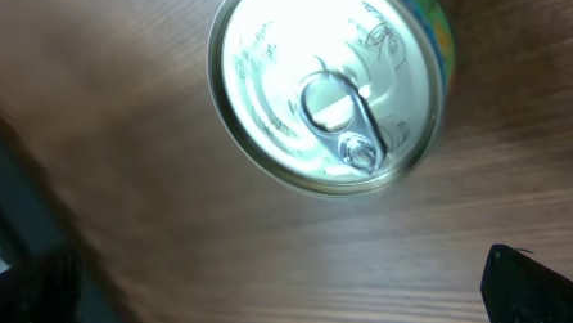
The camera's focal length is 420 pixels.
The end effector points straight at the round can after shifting 1.4 centimetres to the right and 3.4 centimetres up.
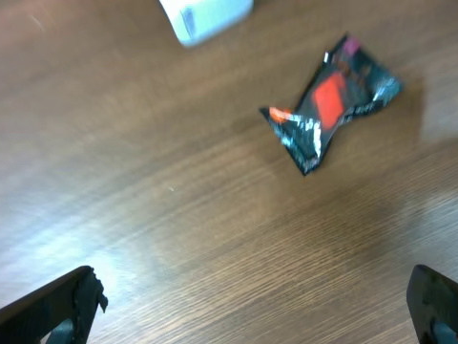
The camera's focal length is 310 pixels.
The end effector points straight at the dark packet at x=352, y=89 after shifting 10.0 centimetres to the right and 1.0 centimetres up.
